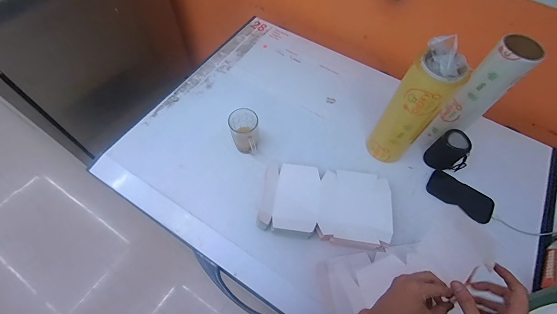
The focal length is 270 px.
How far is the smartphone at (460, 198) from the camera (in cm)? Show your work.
Edges: (429, 178), (492, 215)
True size parallel to the image plane ≈ 19.8 cm
Size in pixels = √((492 − 429)² + (215 − 178)²) = 73 px
Distance = focal length × true size ÷ size in pixels = 270 × 19.8 ÷ 73 = 73.2 cm
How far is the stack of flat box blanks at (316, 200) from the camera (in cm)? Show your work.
Edges: (261, 193), (393, 215)
True size parallel to the image plane ≈ 32.7 cm
Size in pixels = √((393 − 261)² + (215 − 193)²) = 134 px
Distance = focal length × true size ÷ size in pixels = 270 × 32.7 ÷ 134 = 65.9 cm
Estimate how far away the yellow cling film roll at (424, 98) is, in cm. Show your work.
Edges: (457, 38), (372, 156)
True size parallel to the image plane ≈ 33.4 cm
Size in pixels = √((457 − 372)² + (156 − 38)²) = 145 px
Distance = focal length × true size ÷ size in pixels = 270 × 33.4 ÷ 145 = 62.2 cm
